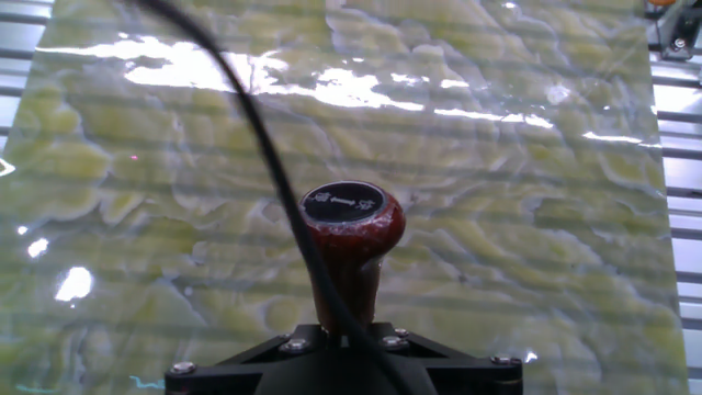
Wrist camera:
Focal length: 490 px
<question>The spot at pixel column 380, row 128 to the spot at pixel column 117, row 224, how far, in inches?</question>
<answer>~9.7 in</answer>
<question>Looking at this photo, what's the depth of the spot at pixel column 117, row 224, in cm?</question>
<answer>~42.5 cm</answer>
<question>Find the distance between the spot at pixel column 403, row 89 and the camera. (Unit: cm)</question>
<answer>~48.3 cm</answer>
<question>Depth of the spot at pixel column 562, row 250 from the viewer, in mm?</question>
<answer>~438 mm</answer>
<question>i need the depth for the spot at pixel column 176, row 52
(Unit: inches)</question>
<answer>~19.0 in</answer>
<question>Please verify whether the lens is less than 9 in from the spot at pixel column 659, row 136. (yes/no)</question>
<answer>no</answer>
